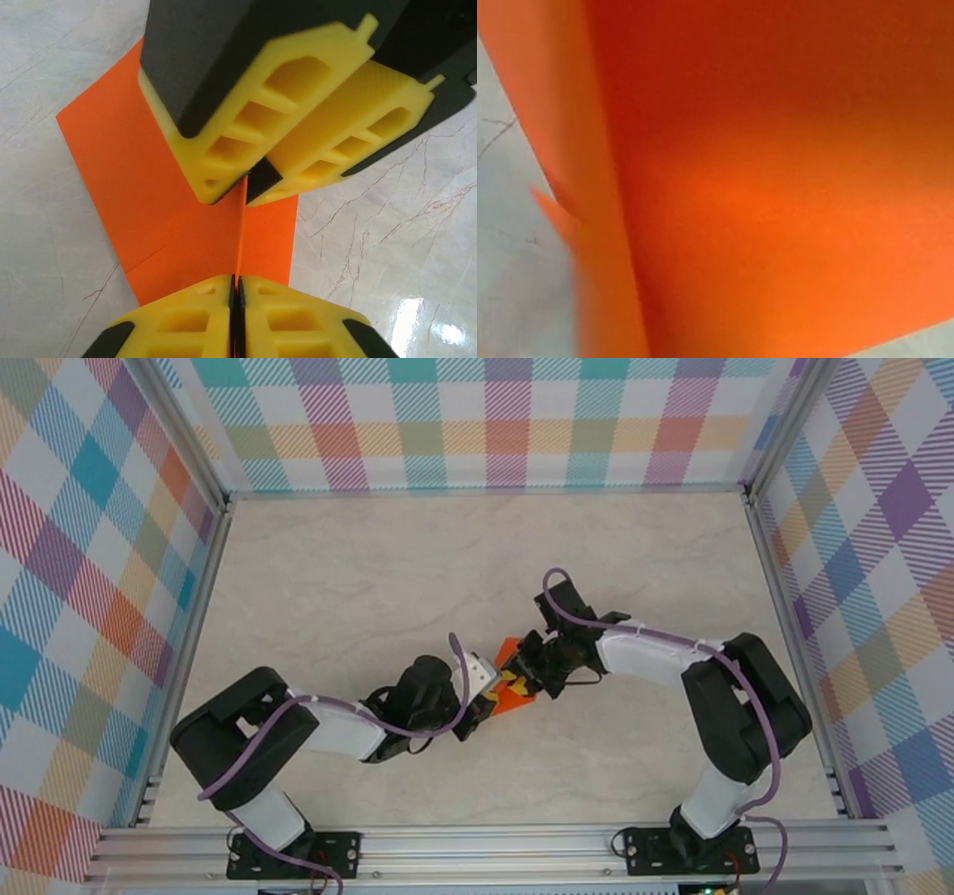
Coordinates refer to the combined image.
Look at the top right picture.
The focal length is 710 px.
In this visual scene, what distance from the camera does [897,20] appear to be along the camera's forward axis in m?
0.08

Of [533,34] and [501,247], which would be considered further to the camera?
[501,247]

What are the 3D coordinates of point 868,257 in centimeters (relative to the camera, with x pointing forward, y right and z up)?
(11.3, 2.3, -1.2)

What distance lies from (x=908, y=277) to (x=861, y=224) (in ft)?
0.04

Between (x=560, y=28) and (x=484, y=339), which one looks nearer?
(x=560, y=28)

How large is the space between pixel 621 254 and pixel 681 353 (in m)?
0.03

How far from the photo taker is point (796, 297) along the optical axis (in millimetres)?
125

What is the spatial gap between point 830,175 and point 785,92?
0.048 feet

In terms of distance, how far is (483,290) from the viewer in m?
0.21

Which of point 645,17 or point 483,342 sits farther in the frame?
point 483,342

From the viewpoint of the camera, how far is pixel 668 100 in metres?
0.10

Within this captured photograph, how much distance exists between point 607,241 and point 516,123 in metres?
0.03

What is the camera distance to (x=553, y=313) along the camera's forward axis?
0.19 m

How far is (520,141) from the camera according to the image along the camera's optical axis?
5.56 inches

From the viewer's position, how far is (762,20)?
9.1 centimetres

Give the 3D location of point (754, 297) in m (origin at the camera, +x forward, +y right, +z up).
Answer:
(0.129, 0.007, -0.021)

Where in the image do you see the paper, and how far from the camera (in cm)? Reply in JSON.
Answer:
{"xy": [843, 29], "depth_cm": 8.7}

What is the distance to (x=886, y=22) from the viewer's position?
0.278 feet
